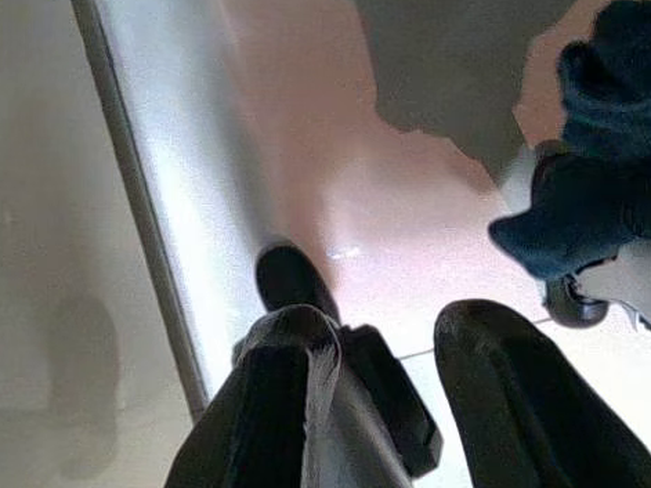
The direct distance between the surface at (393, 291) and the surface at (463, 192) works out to 131 mm.
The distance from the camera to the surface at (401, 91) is 592 mm.
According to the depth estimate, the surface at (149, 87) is 587 mm from the camera.
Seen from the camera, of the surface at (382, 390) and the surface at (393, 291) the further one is the surface at (393, 291).
